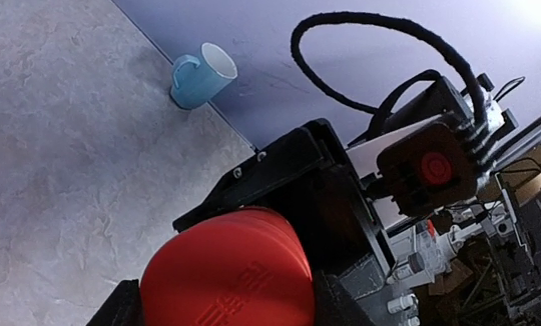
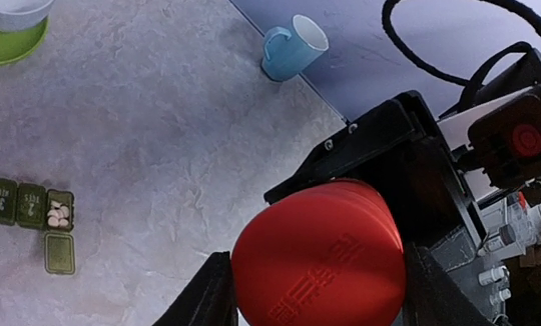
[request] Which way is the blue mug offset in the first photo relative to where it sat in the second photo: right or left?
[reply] left
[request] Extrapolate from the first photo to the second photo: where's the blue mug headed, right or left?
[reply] right
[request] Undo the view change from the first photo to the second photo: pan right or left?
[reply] right
